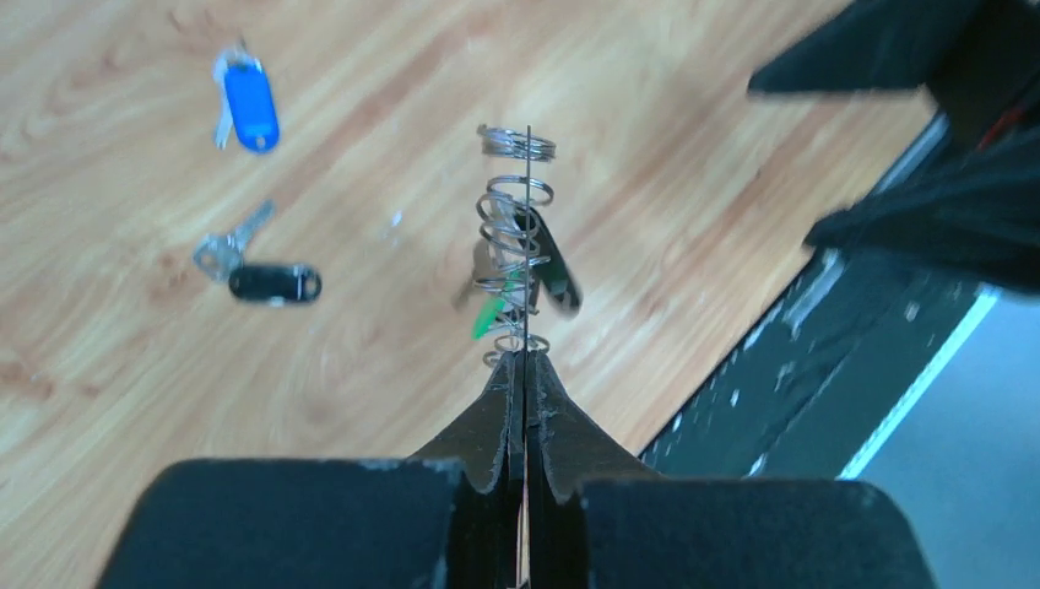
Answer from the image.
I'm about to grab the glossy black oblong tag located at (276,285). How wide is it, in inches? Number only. 0.9
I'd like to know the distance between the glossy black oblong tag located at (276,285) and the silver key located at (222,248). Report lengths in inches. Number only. 1.4
